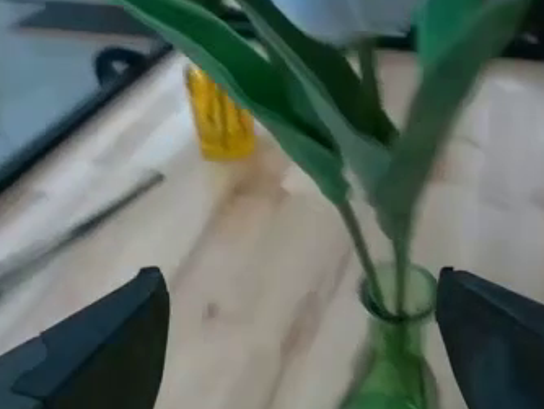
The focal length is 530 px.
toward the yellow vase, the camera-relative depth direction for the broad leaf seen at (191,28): farther
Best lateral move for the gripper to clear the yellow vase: right.
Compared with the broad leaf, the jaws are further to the right in the image.
